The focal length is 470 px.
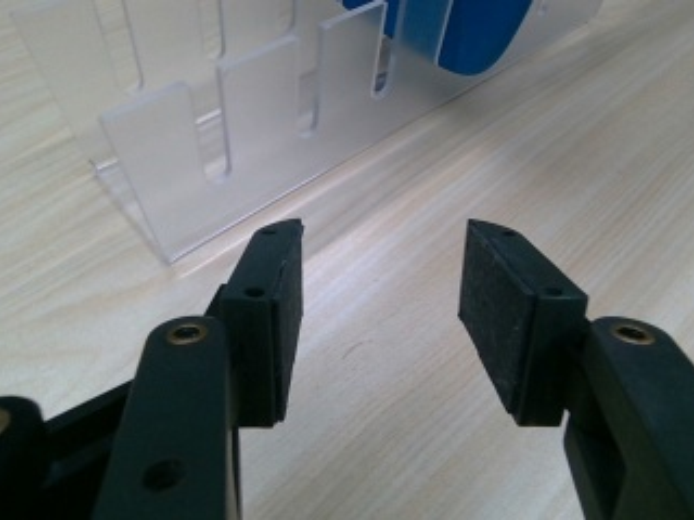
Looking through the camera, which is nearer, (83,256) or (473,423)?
(473,423)

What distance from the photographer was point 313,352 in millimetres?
165

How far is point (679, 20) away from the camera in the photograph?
299 mm

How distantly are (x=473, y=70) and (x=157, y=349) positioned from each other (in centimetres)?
18.4

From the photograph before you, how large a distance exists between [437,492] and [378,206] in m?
0.114

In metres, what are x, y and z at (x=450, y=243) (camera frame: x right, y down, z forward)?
(0.043, -0.007, 0.194)

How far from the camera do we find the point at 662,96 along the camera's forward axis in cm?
25.2

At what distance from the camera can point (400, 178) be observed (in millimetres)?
215

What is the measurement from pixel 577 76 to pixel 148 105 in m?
0.233

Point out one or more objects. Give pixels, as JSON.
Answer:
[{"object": "rack", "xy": [220, 139]}]

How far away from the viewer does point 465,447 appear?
14.6cm

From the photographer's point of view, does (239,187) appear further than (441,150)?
No

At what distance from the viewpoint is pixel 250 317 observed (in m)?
0.078

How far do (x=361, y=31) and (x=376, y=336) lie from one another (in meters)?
0.109

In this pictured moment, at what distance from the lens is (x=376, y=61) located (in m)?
0.184

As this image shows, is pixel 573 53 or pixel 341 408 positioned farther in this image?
pixel 573 53

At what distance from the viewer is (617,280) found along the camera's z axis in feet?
0.604

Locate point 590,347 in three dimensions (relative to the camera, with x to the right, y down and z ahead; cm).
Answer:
(3.8, 1.4, 7.3)
